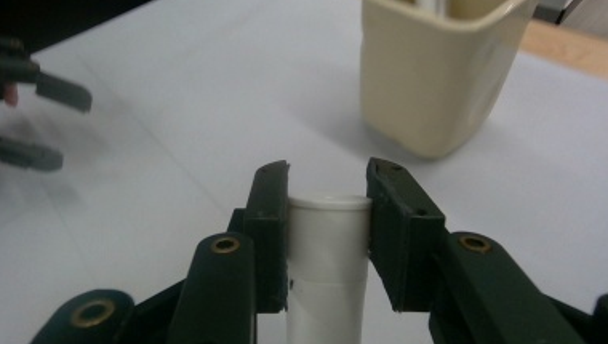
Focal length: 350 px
Input: how far away is the spot at pixel <231, 192> from the camera in this shot
Use centimetres. Answer in a sentence.
Output: The depth at the spot at pixel <231, 192> is 25.8 cm.
Input: Quick sanity check: the white tube at <327, 272> more than 7 cm out from the camera?
Output: yes
Input: Identify the one closer to the camera: the spot at pixel <572, 2> or the spot at pixel <10, 143>. Answer in a sentence.
Output: Comparing the spot at pixel <572, 2> with the spot at pixel <10, 143>, the nearer to the camera is the spot at pixel <10, 143>.
